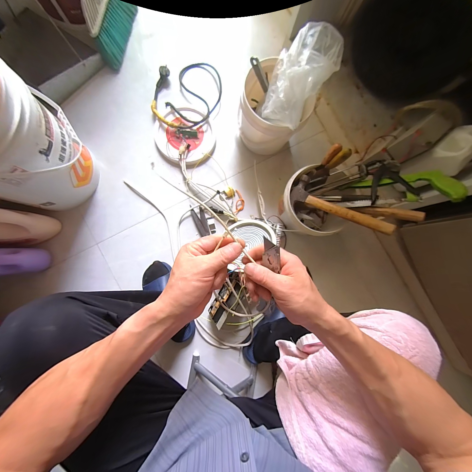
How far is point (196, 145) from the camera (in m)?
0.751
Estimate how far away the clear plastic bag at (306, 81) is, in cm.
60.7
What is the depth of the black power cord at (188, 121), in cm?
79.0
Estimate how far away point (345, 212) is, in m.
0.608
